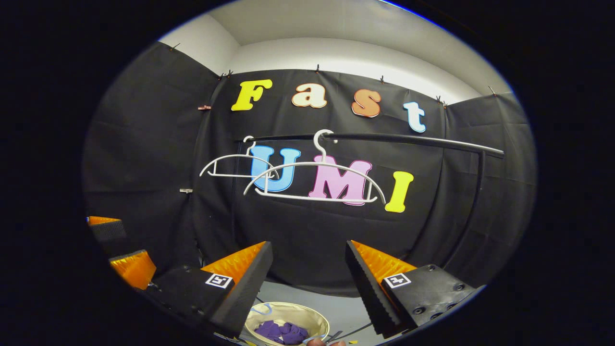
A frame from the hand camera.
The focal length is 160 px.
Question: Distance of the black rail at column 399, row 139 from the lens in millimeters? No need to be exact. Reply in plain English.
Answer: The black rail at column 399, row 139 is at a depth of 248 mm.

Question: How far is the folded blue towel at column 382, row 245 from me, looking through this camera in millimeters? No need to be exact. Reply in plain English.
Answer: No folded blue towel in view, so I can't say.

